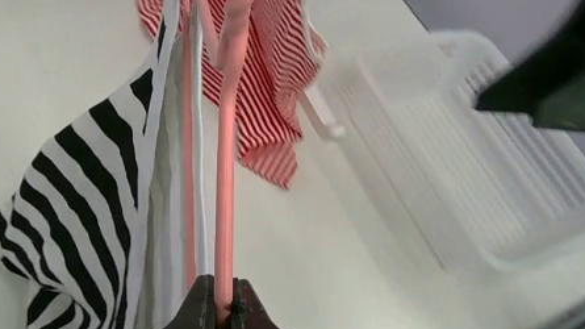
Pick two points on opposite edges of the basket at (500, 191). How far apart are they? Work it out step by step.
Actual size ≈ 33.7 cm
Edge pixels: (396, 45), (547, 257)
Size in pixels = sqrt((547 - 396)^2 + (257 - 45)^2) = 260 px
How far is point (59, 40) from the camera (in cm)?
68.6
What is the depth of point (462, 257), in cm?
61.8
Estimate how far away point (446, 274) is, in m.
0.672
